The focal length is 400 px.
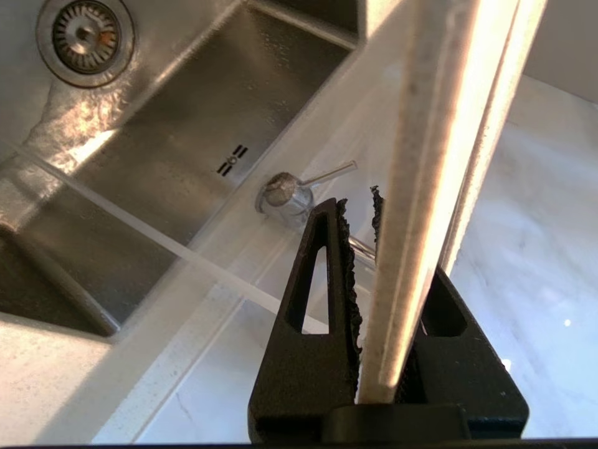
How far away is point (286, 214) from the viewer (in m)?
0.497

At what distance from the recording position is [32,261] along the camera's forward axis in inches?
19.19

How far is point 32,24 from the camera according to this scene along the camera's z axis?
0.428 metres

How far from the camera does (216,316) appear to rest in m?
0.544

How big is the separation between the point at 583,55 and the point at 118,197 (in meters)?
0.686

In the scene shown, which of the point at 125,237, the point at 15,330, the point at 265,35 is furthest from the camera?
the point at 265,35

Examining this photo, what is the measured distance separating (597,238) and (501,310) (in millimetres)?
176

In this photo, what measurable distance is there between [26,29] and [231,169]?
0.836 ft

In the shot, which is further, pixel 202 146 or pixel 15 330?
pixel 202 146

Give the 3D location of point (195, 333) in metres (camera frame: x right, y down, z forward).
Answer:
(-0.138, 0.143, 0.536)

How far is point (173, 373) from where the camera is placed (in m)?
0.521

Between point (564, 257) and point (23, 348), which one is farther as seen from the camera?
point (564, 257)

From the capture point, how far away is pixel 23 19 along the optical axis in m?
0.419

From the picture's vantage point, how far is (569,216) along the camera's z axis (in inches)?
21.38

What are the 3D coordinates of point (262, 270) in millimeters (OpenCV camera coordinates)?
(-51, 62, 550)

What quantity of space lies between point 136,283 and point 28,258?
13.5cm

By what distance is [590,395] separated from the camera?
0.453 meters

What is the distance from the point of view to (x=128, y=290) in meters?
0.476

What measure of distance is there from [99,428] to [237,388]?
170 mm

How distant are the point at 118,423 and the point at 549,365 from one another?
0.539m

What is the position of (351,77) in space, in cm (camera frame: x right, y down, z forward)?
(7.5, -21.6, 58.4)

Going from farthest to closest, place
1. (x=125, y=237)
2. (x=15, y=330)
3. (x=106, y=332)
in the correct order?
1. (x=125, y=237)
2. (x=106, y=332)
3. (x=15, y=330)
